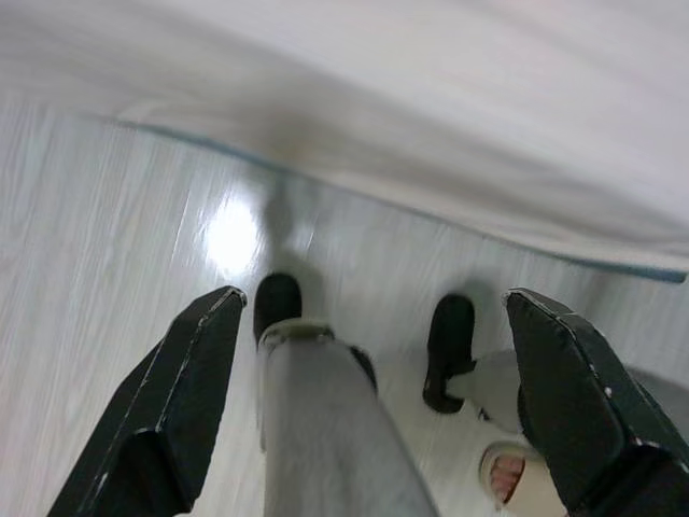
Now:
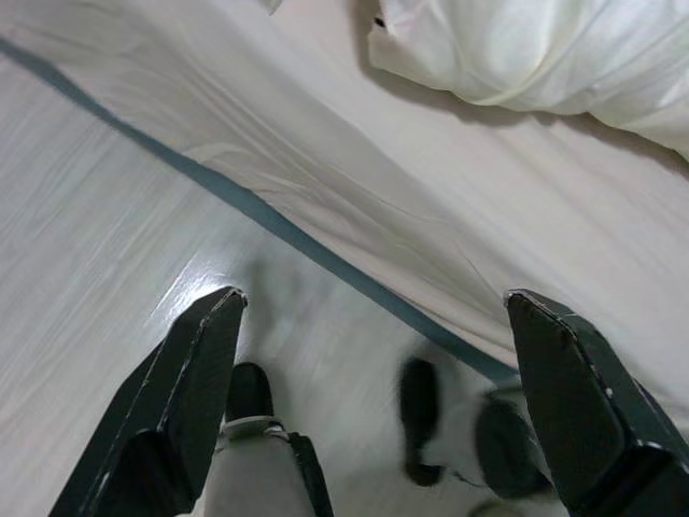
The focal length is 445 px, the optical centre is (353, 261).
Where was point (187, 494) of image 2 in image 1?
on the gripper
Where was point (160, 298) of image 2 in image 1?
[168, 264]
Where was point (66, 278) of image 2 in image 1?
[70, 272]
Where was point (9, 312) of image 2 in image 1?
[34, 319]
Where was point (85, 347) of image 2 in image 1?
[117, 330]
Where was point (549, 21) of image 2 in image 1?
out of view
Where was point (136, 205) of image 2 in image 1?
[105, 179]
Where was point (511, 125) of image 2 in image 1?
out of view
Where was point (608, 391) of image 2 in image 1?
on the gripper
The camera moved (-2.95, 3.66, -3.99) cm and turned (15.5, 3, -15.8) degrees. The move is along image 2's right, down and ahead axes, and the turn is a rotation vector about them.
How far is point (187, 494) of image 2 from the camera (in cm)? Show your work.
Match in image 1: it moves with the camera, so can't triangulate
Estimated depth ≈ 7.6 cm
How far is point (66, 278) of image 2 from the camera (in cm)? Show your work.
Match in image 1: (70, 272)
Lens distortion: small
Corrected for the turn = (70, 272) rotated by (-15.5, -3, 15.8) degrees = (21, 310)
Parallax in x = 21 - 66 = -45 px
Pixels from centre = 21 - 353 = -332 px
Depth = (focal length · move right - pixels from centre · move ahead) / parallax = (445 · (-2.95) - (-332) · (-3.99)) / (-45) = (-1312.75 - 1324.68) / (-45) = -2637.43 / (-45) = 58.6 cm
